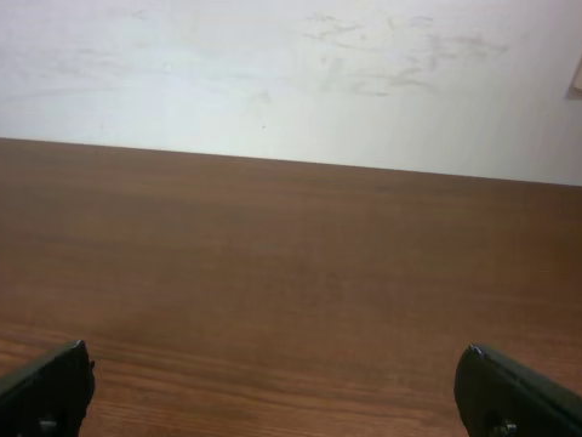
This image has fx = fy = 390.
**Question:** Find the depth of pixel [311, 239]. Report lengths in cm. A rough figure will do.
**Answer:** 45 cm

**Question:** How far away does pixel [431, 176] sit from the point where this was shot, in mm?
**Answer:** 619 mm

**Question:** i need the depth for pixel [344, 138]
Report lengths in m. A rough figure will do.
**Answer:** 0.61 m

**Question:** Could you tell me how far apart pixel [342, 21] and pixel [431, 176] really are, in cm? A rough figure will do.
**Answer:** 26 cm

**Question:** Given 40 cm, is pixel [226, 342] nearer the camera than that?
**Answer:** yes

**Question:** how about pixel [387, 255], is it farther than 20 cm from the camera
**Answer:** yes

